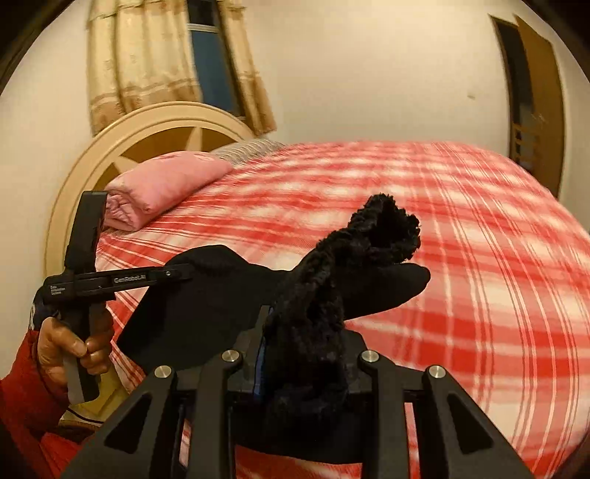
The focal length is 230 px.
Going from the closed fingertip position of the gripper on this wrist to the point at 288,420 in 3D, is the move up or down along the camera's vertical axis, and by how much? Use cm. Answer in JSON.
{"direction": "down", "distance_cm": 2.0}

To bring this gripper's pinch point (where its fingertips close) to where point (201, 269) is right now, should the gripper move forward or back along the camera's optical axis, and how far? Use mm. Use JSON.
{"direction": "forward", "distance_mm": 119}

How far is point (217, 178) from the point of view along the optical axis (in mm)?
962

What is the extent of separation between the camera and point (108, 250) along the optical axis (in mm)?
600

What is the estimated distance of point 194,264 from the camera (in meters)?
0.251

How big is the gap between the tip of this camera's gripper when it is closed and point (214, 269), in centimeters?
15.1

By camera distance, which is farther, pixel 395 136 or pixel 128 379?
pixel 395 136

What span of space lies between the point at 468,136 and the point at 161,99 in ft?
8.375

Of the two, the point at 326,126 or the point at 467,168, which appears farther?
the point at 326,126

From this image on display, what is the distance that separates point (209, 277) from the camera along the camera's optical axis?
243 millimetres

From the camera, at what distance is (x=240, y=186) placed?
81.2 cm

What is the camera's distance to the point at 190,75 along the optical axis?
43.57 inches

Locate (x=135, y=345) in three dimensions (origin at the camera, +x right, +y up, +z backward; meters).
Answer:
(-0.169, -0.096, -0.178)

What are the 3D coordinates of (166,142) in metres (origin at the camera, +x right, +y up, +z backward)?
(-0.798, 0.680, -1.099)

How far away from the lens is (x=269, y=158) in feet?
3.897

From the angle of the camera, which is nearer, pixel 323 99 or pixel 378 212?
pixel 378 212

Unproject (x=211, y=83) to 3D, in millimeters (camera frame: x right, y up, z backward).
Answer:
(-697, 1379, -1356)

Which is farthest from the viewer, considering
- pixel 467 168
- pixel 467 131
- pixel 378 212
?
pixel 467 131

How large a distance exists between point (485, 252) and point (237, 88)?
2113 millimetres

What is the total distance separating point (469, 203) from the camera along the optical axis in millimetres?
419

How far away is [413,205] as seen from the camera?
0.449 m

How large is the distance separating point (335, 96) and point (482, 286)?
2025mm

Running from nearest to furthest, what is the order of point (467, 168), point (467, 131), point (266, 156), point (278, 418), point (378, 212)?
1. point (278, 418)
2. point (378, 212)
3. point (467, 168)
4. point (266, 156)
5. point (467, 131)

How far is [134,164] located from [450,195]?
56.11 inches

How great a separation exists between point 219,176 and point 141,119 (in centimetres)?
66.7

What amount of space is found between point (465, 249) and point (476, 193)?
305 millimetres

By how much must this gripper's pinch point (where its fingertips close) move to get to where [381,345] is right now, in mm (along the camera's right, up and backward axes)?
(87, -60, -83)
